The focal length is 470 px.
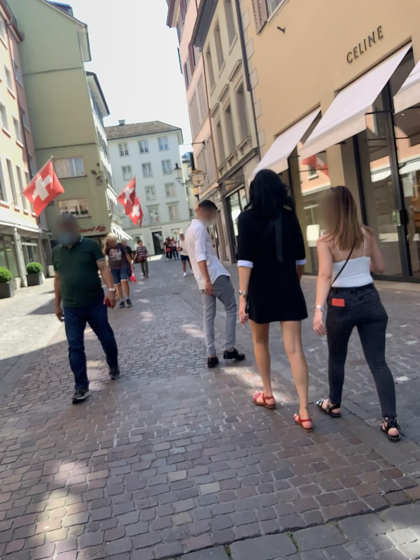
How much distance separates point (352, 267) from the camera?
2.94 m

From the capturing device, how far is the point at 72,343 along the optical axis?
4352 millimetres

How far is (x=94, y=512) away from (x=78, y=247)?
2606 millimetres

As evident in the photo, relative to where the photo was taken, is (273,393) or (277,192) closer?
(277,192)

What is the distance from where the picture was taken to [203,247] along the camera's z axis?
491 centimetres

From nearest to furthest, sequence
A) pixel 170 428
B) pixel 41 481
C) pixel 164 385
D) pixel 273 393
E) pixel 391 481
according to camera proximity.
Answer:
pixel 391 481 → pixel 41 481 → pixel 170 428 → pixel 273 393 → pixel 164 385

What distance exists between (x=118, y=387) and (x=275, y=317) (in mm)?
1970

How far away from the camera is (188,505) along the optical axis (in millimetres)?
2301

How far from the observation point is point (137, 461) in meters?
2.84

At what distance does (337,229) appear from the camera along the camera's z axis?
2.93 m

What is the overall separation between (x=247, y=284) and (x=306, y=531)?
4.80 ft

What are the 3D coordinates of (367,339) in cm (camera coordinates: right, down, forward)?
(96, 37, 288)

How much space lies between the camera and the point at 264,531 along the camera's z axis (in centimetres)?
204

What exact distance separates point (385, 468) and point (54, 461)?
1996 mm

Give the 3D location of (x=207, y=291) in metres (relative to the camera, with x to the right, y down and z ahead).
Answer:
(-0.03, 0.13, 4.84)

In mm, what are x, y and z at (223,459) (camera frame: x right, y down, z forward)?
(72, 1057, 2742)

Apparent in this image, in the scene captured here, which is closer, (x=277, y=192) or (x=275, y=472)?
(x=275, y=472)

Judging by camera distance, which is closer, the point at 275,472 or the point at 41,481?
the point at 275,472

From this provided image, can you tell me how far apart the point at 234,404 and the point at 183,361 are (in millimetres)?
1442

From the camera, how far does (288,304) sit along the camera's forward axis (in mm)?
3113

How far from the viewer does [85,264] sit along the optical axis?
437 cm

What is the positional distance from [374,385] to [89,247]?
2.74 meters

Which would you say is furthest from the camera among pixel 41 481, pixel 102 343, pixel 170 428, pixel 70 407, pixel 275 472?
pixel 102 343
